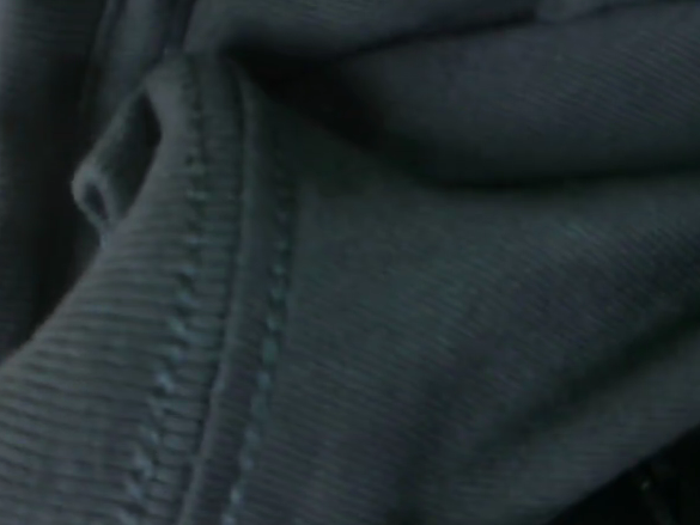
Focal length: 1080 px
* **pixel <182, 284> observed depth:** 8.1 cm.
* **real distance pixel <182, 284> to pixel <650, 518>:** 4.3 cm.
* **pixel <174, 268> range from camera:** 8.1 cm.
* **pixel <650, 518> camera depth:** 9.1 cm.
